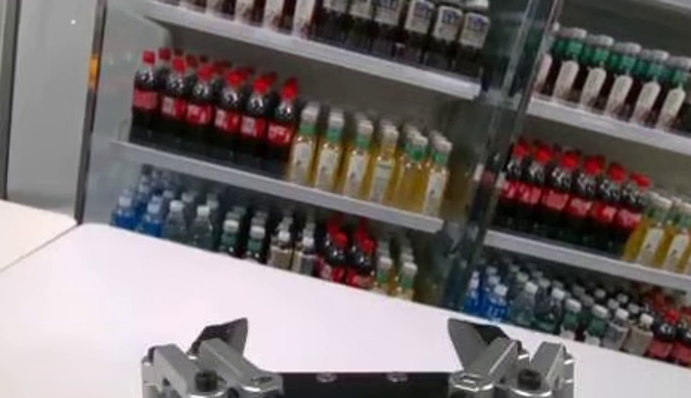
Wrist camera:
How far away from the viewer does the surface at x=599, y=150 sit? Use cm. 161.1 centimeters
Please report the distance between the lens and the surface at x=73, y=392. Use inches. 12.9 inches
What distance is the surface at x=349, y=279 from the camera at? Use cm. 134.1 centimeters
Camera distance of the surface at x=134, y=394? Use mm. 341 millimeters
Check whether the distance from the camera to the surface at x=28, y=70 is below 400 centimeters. yes
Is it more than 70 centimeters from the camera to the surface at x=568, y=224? yes
